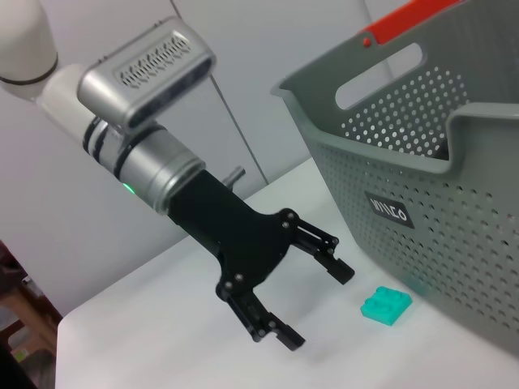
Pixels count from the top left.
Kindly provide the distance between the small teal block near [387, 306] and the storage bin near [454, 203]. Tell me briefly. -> About 0.163 metres.
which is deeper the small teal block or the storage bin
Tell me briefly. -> The small teal block.
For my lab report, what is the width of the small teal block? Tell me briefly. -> I'd say 0.031 metres.
